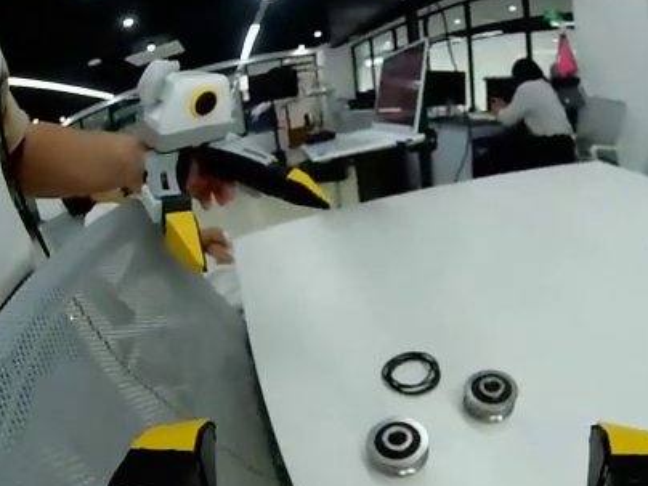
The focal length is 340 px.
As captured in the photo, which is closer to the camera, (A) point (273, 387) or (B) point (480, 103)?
(A) point (273, 387)

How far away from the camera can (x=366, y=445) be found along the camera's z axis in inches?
7.77

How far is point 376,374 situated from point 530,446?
0.144 metres

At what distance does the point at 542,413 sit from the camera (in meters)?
0.195

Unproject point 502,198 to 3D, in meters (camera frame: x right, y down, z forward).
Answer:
(0.362, -0.097, 0.624)

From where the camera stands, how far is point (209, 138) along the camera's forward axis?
0.296 meters

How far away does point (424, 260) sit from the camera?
44.3cm

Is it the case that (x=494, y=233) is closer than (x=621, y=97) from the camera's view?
Yes

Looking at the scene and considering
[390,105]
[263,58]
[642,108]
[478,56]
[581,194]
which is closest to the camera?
[581,194]

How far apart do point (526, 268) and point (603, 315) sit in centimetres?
12.7

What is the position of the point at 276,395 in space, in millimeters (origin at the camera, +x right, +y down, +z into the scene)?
(-46, 131, 275)

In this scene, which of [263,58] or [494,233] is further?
[263,58]

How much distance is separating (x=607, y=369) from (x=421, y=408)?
0.175 meters

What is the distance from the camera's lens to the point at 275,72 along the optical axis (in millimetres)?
3221

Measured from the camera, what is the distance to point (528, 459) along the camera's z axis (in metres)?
0.165

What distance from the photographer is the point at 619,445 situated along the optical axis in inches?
2.22

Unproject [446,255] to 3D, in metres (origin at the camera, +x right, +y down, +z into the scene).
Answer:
(0.169, 0.017, 0.447)

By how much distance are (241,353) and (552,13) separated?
3.708m

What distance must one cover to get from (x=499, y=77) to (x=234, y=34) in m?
3.567

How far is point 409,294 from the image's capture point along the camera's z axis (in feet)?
1.245

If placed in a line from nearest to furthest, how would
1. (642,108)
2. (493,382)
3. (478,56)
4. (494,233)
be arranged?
(493,382)
(494,233)
(642,108)
(478,56)

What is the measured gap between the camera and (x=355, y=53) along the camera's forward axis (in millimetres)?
4789

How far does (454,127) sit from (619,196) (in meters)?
1.541
